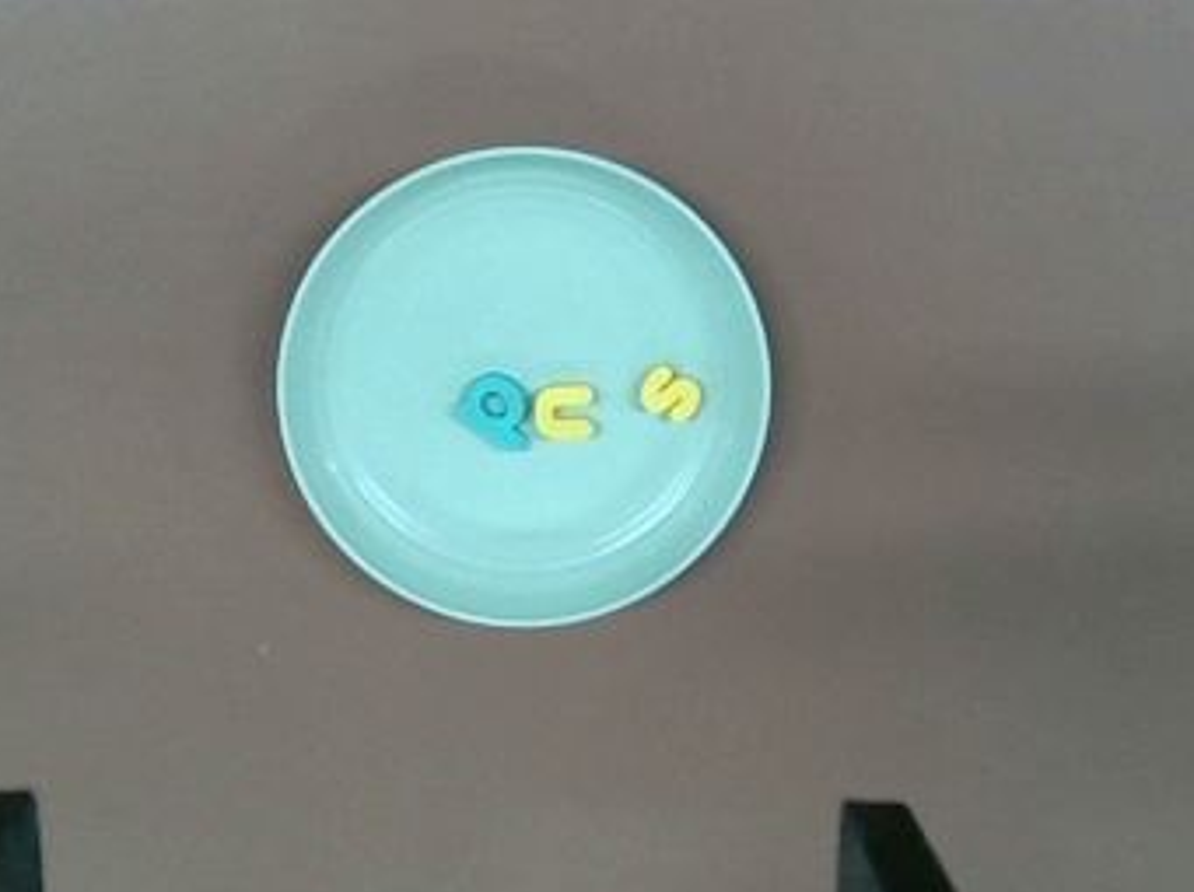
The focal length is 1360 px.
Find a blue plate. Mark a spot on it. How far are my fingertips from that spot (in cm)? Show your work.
Where the fingertips would meet: pixel (451, 830), depth ≈ 16.4 cm
Blue plate: pixel (519, 369), depth ≈ 56.3 cm
Forward = object depth - fingertip depth = 56.3 - 16.4 = 39.9 cm
Right of the fingertips ≈ 0.2 cm
Down from the fingertips ≈ -4.7 cm
Straight-line distance = √(forward² + right² + down²) = √(39.9² + 0.2² + (-4.7)²) = 40.2 cm
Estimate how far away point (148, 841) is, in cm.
61.1
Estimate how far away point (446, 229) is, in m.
0.550
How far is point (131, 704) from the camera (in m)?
0.599
